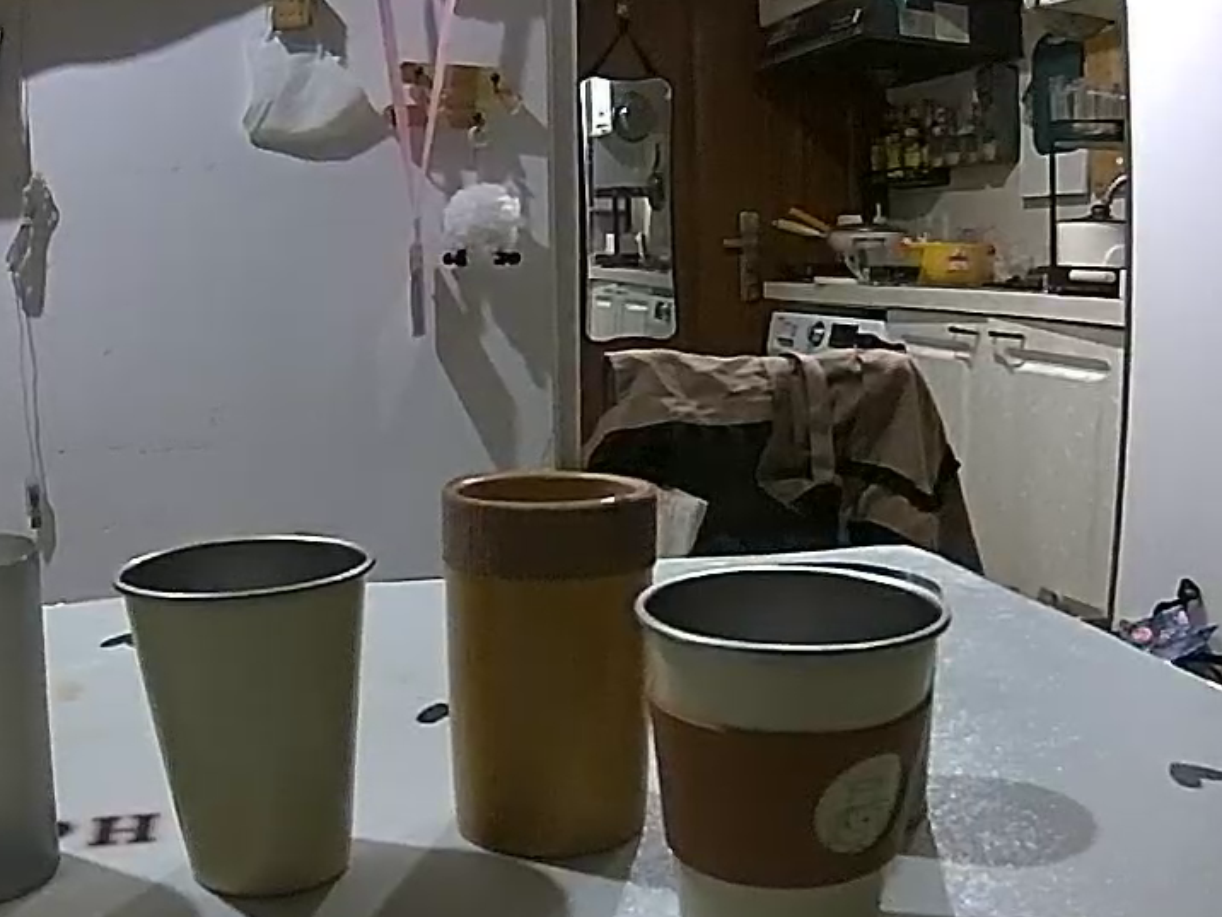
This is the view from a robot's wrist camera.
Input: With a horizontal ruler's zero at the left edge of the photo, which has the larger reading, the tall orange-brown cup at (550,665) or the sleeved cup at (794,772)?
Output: the sleeved cup
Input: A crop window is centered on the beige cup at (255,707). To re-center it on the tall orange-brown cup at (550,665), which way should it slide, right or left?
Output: right
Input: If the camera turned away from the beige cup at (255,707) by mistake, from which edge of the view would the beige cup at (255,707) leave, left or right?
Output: left
